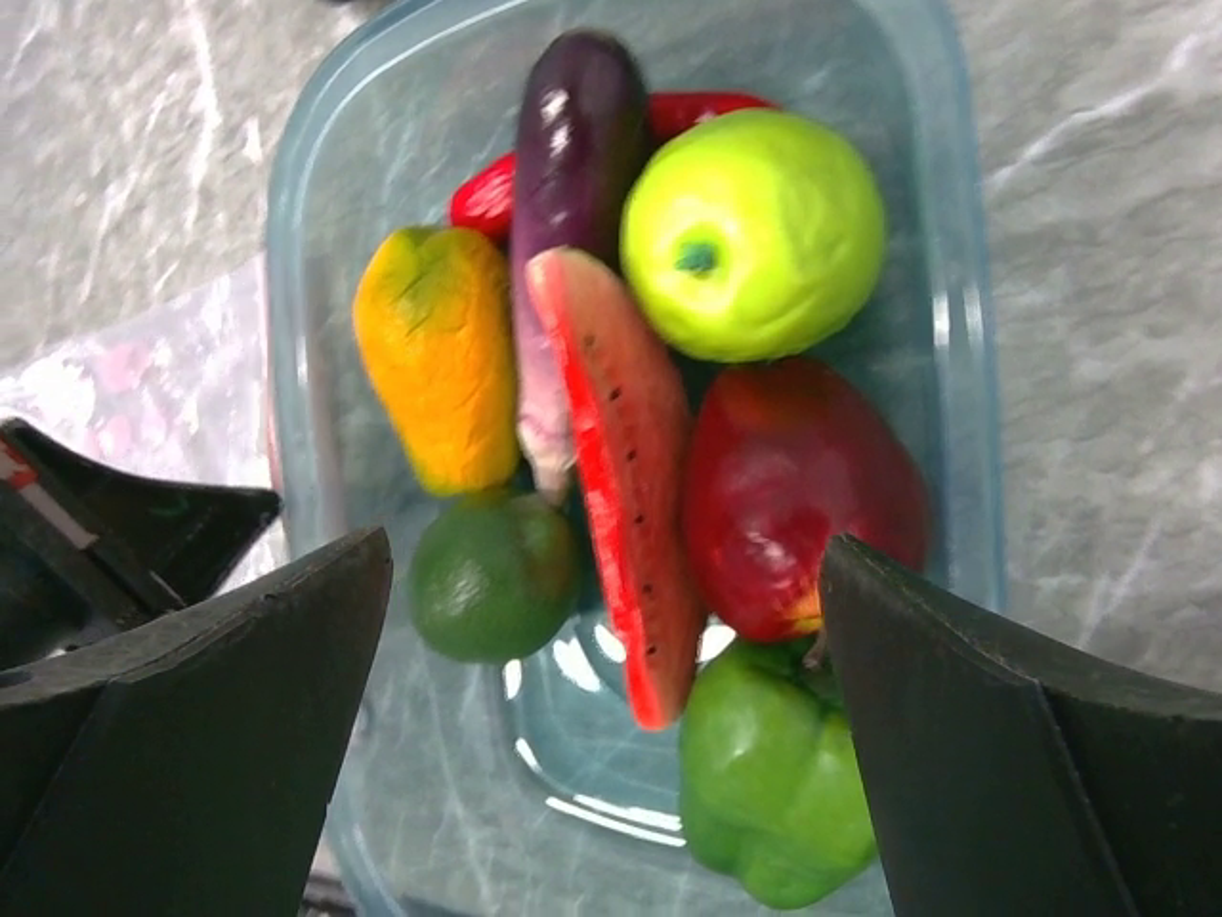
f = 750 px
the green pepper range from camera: 9 inches.
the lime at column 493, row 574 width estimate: 3 inches.
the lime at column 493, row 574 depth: 11 inches.
